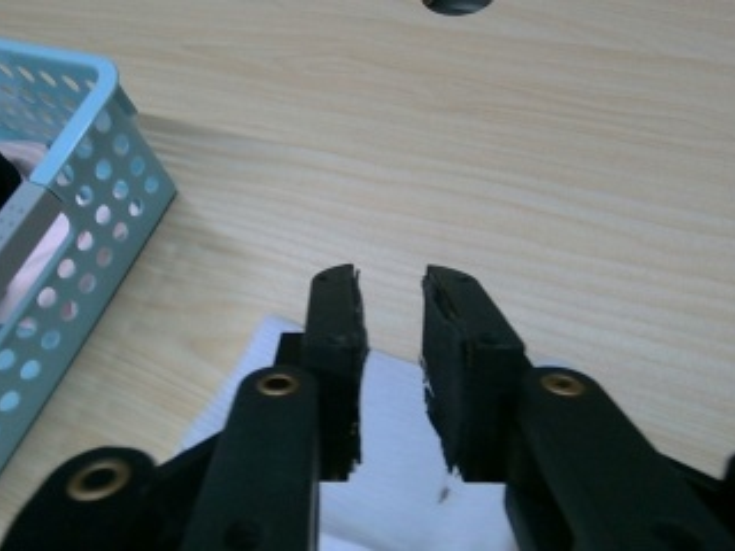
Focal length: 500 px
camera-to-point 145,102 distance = 31.9 cm.
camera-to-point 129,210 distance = 24.4 cm.
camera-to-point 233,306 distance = 24.3 cm.
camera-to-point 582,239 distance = 23.6 cm.
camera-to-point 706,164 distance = 24.5 cm.
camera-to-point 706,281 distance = 21.9 cm.
